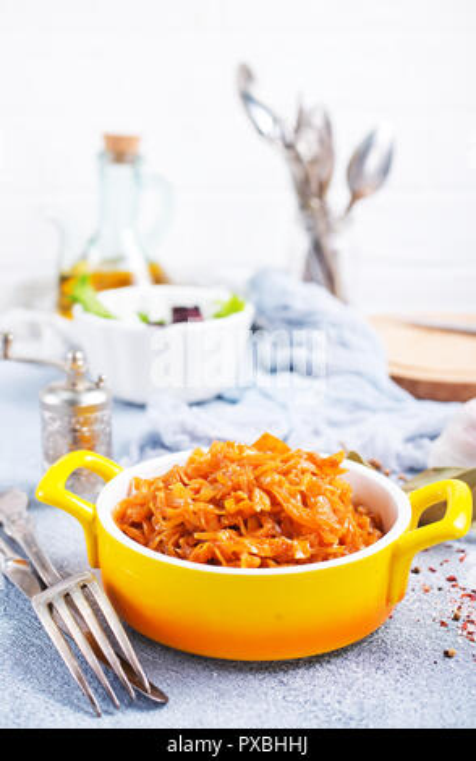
[request] The white ceramic bowl vs the pot handle at (431, 530), which is nearer the lens?
1. the pot handle 2. the white ceramic bowl
[reply] 1
[request] Whats the length of the pot handle at (431, 530)
1. 100 millimetres 2. 66 millimetres
[reply] 2
[request] What's the z-distance of the bowl rim at (248, 572) from the camera?
1. 4086 millimetres 2. 602 millimetres 3. 1140 millimetres 4. 2158 millimetres
[reply] 2
[request] Estimate the physical length of the white ceramic bowl from the picture.
1. 1038 millimetres 2. 120 millimetres 3. 506 millimetres 4. 247 millimetres
[reply] 2
